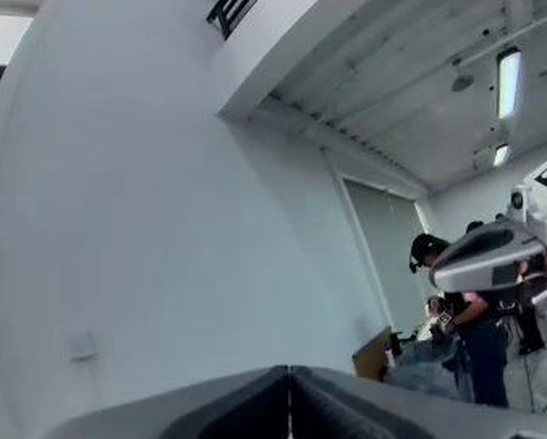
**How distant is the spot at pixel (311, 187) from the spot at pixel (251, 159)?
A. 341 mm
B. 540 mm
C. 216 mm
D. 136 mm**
B

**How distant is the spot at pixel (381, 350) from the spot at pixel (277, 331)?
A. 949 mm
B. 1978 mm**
A

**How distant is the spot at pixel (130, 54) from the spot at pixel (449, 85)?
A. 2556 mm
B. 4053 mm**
A

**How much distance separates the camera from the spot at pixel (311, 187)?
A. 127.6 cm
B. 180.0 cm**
B

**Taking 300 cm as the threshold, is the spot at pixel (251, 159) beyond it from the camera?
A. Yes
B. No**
B

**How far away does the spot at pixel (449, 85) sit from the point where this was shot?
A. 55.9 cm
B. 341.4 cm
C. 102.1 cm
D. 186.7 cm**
D

